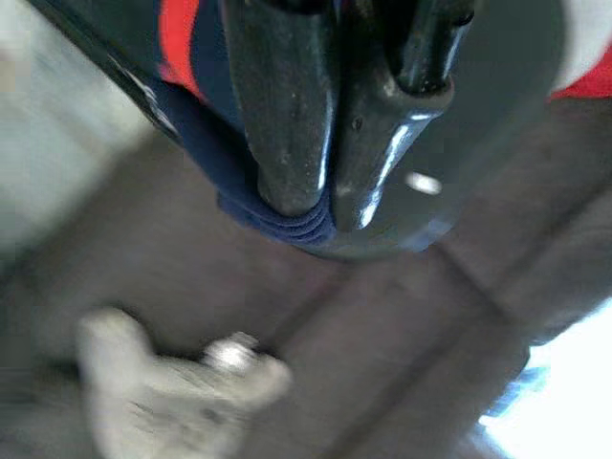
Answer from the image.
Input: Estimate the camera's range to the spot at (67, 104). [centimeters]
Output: That's 76.8 cm.
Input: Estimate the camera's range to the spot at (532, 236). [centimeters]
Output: That's 91.0 cm.
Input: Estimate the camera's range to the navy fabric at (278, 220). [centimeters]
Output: That's 8.2 cm.
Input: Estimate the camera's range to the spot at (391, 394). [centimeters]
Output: That's 88.9 cm.
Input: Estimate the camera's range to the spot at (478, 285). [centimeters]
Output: That's 92.3 cm.
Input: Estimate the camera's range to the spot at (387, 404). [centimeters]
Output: That's 88.6 cm.
